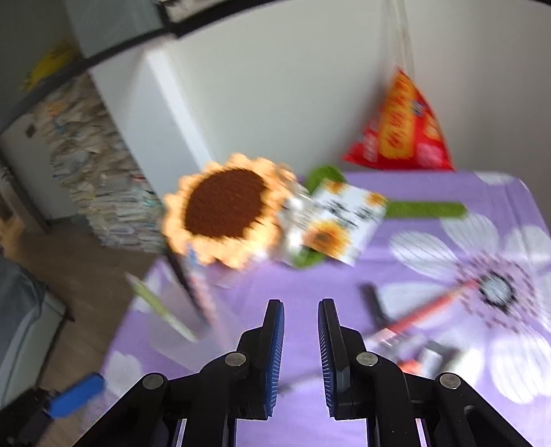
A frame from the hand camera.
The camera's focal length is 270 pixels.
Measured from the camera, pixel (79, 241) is 1.78 m away.
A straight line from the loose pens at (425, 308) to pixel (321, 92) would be 0.48 m long.
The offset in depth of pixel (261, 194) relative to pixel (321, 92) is -0.16 m.
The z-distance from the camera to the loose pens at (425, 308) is 0.23 m.
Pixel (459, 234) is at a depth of 0.28 m.
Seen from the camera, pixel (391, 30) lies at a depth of 0.39 m.
